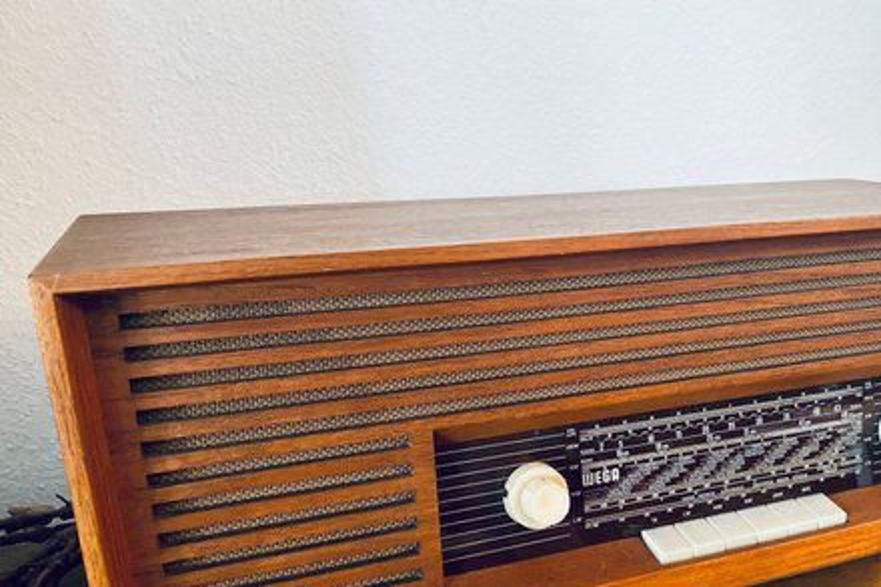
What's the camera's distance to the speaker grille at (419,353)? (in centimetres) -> 57.1 cm
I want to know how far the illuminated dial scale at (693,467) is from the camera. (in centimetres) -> 65.1 cm
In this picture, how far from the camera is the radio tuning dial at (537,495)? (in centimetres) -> 59.0 cm
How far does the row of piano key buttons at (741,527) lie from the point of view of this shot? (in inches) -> 25.8 in
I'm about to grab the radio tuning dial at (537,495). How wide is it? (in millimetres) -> 37 mm
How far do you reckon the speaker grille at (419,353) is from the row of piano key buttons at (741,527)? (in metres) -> 0.221 m
